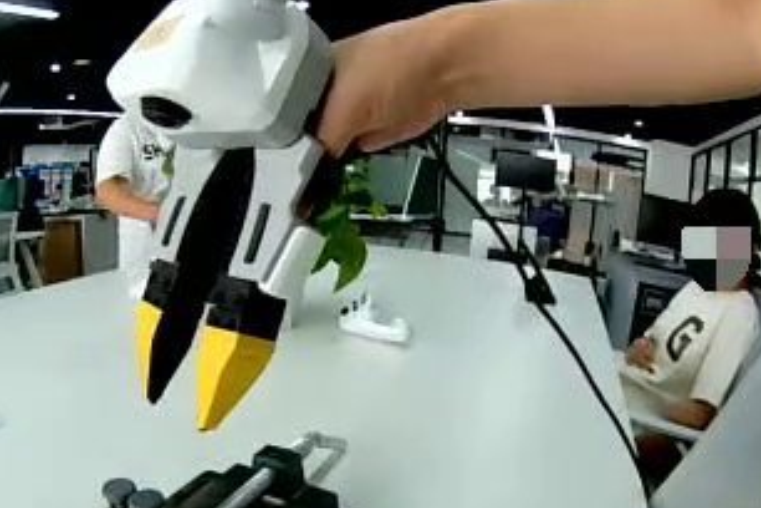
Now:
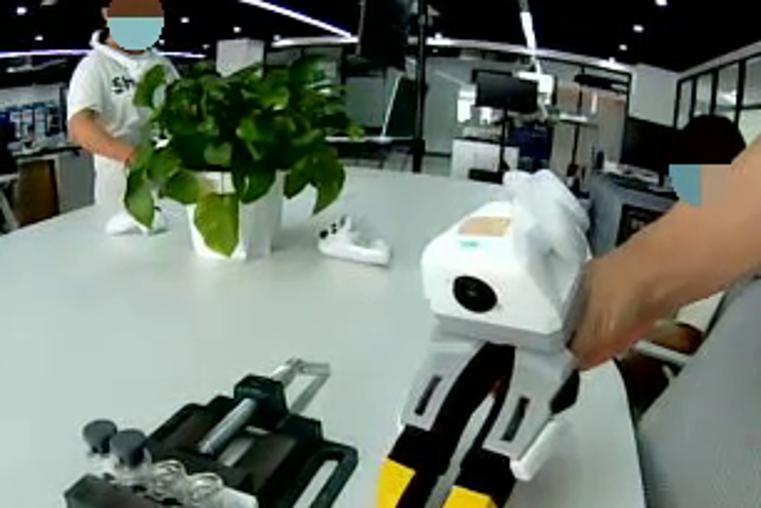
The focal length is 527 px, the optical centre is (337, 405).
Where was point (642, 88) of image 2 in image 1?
[658, 164]
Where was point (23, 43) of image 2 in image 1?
[56, 101]
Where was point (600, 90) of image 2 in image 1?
[617, 168]
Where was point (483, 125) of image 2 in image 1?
[502, 205]
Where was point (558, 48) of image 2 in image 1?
[575, 125]
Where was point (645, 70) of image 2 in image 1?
[660, 146]
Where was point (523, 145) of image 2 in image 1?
[541, 225]
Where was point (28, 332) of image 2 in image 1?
[49, 388]
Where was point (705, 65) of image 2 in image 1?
[718, 138]
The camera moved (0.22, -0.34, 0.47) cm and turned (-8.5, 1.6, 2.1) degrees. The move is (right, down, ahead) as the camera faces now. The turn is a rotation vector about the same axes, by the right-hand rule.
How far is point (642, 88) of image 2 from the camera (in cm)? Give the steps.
In image 1: (658, 164)
Lens distortion: too large to triangulate
Depth ≈ 449.5 cm
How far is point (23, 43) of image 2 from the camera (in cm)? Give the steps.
In image 1: (56, 101)
Lens distortion: too large to triangulate
Depth ≈ 407.0 cm
